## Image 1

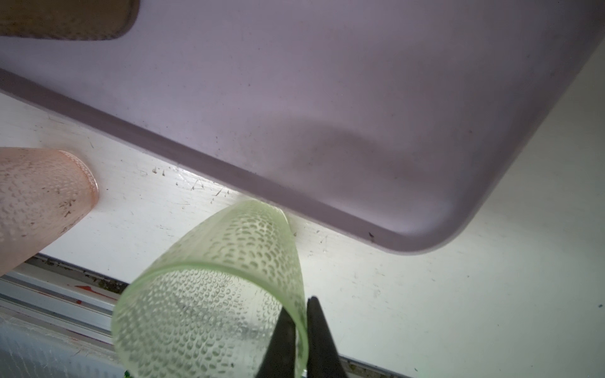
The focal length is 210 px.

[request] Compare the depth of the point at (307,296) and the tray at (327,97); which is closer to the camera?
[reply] tray at (327,97)
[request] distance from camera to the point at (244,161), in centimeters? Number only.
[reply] 13.3
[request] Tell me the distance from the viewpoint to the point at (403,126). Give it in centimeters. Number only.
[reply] 11.6
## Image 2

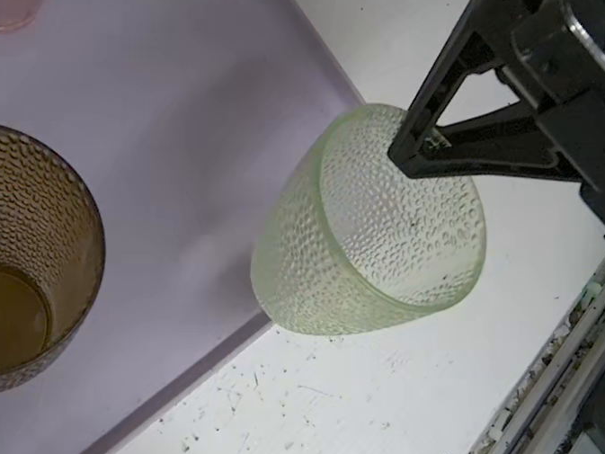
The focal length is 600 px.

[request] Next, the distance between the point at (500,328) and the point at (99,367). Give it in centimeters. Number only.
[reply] 24.2
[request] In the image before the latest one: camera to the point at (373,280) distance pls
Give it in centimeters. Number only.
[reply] 15.9
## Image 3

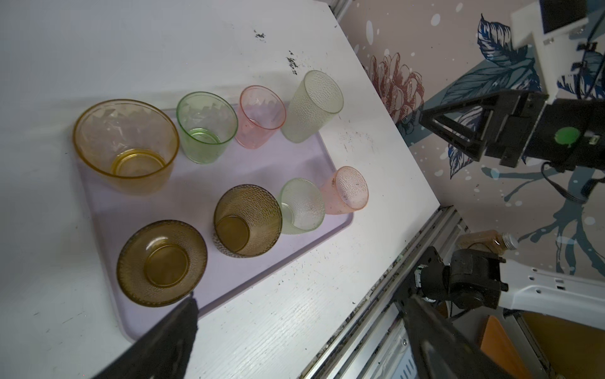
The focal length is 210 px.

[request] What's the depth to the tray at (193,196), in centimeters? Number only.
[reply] 30.7
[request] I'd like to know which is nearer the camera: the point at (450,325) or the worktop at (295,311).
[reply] point at (450,325)
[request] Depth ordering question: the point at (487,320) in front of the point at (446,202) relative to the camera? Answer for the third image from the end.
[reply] no
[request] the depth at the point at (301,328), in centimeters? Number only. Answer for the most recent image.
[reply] 32.3
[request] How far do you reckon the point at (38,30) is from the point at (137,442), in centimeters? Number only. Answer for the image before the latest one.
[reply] 20.2
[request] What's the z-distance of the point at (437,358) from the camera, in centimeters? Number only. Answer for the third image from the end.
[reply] 17.9
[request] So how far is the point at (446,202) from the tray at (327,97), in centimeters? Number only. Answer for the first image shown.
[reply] 9.2
